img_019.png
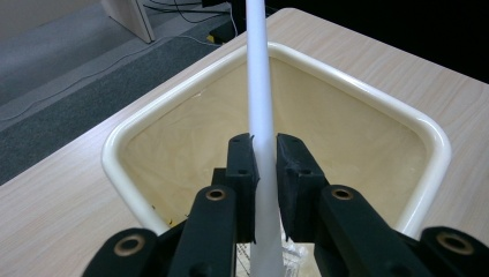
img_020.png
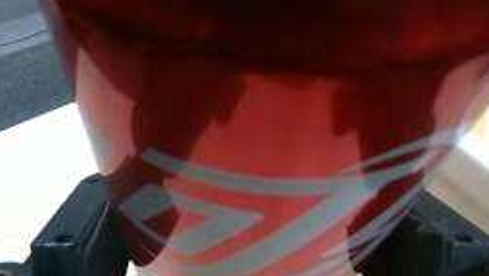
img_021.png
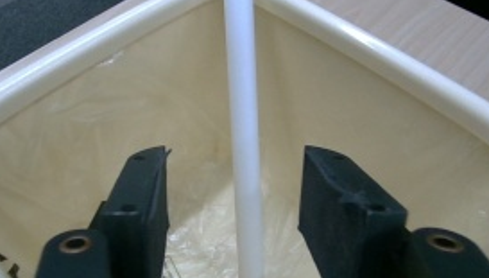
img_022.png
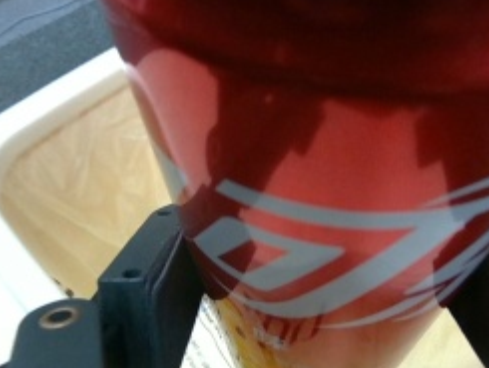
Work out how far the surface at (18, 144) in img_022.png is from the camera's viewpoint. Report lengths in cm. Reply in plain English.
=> The range from the camera to the surface at (18, 144) in img_022.png is 14 centimeters.
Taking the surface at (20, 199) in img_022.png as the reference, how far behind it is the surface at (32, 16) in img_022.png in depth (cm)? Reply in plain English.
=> The surface at (32, 16) in img_022.png is more remote from the camera than the surface at (20, 199) in img_022.png by 135 centimeters.
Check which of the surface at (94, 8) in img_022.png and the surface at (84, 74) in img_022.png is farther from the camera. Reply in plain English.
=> Of the surface at (94, 8) in img_022.png and the surface at (84, 74) in img_022.png, the one with the larger depth is the surface at (94, 8) in img_022.png.
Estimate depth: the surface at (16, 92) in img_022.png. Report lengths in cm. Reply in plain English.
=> The estimated depth of the surface at (16, 92) in img_022.png from the camera is 130 centimeters.
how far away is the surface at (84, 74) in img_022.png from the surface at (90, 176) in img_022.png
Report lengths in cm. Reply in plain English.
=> The vector from the surface at (90, 176) in img_022.png to the surface at (84, 74) in img_022.png has a length of 4 centimeters.
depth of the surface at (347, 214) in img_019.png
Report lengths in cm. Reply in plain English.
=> Measured from the camera, the surface at (347, 214) in img_019.png is 6 centimeters away.
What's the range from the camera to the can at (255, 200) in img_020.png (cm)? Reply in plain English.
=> The range from the camera to the can at (255, 200) in img_020.png is 5 centimeters.
